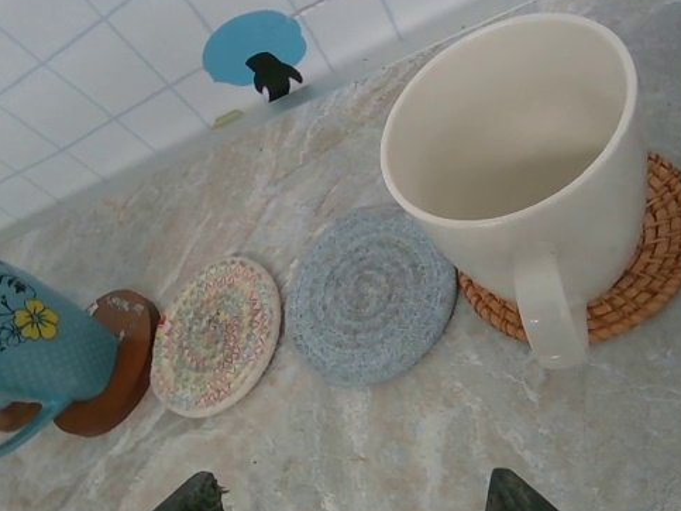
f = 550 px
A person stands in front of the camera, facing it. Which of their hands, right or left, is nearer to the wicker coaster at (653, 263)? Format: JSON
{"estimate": "left"}

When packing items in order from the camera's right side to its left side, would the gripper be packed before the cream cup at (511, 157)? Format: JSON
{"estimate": "no"}

